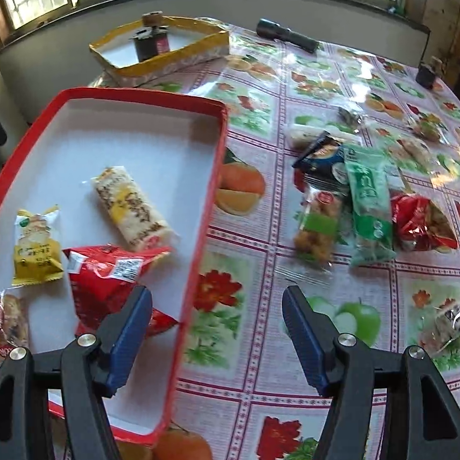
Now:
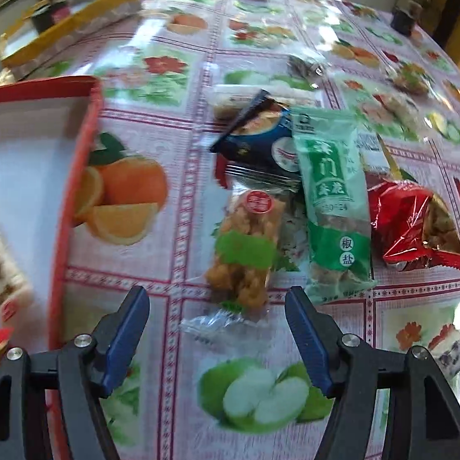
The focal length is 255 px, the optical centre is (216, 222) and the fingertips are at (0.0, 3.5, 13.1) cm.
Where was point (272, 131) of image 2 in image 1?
[332, 158]
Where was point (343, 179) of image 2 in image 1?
[375, 189]
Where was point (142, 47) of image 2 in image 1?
[234, 86]
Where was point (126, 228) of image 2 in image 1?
[239, 206]
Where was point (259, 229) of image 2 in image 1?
[326, 214]
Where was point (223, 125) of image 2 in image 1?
[298, 152]
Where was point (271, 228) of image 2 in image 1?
[333, 214]
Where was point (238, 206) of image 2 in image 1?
[313, 199]
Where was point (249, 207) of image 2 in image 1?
[320, 200]
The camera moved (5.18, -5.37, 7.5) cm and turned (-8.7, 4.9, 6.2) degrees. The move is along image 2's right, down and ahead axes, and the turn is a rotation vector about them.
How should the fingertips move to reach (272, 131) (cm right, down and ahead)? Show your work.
Same point in image 1: (332, 158)
Lens distortion: too large to triangulate
Depth: about 15.8 cm
Right of the camera: about 3.7 cm
Down from the camera: about -6.0 cm
From the fingertips = (right, down, depth) - fingertips = (3.7, -6.0, 15.8) - (0.0, 3.5, 13.1) = (3.7, -9.5, 2.7) cm
Between the fingers? no
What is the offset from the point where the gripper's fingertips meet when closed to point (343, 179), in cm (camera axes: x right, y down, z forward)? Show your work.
Same point in image 1: (375, 189)
Lens distortion: too large to triangulate
Depth: about 13.8 cm
Right of the camera: about 7.6 cm
Down from the camera: about -2.6 cm
From the fingertips = (right, down, depth) - fingertips = (7.6, -2.6, 13.8) - (0.0, 3.5, 13.1) = (7.6, -6.1, 0.7) cm
Between the fingers? no
